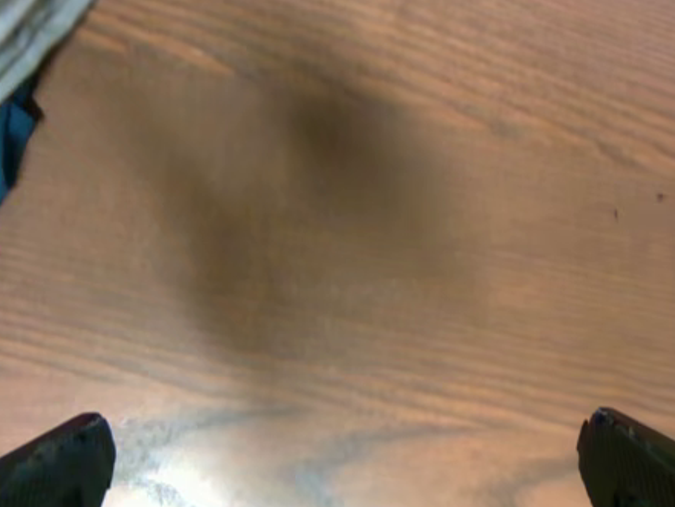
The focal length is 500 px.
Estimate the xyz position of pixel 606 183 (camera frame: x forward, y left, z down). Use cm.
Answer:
(32.9, -18.1, -4.7)

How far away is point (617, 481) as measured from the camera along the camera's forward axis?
3.25 inches

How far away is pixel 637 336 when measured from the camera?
1.019ft

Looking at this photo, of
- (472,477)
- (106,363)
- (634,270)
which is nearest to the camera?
(106,363)

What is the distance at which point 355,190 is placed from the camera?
297mm

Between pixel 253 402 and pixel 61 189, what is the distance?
0.152 metres

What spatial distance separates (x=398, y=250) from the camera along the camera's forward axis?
0.965 feet

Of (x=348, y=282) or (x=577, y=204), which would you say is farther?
(x=577, y=204)

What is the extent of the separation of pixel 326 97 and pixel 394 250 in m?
0.102

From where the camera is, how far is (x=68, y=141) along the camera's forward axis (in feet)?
0.892

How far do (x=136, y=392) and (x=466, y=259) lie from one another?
0.198 m

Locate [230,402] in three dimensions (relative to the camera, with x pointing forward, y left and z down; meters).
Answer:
(0.261, 0.056, 0.078)

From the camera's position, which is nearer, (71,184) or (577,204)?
(71,184)

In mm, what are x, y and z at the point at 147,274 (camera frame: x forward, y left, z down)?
(266, 101, 11)

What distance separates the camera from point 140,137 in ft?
0.918

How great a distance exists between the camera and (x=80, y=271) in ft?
0.853

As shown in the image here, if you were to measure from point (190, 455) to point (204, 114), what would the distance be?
0.187 m

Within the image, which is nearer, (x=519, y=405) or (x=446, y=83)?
(x=519, y=405)

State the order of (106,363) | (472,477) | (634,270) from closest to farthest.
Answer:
(106,363) → (472,477) → (634,270)

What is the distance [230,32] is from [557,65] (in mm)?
220

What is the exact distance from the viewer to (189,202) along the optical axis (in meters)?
0.278

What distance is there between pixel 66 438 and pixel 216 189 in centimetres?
21.3

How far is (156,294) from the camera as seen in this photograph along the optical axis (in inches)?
10.44
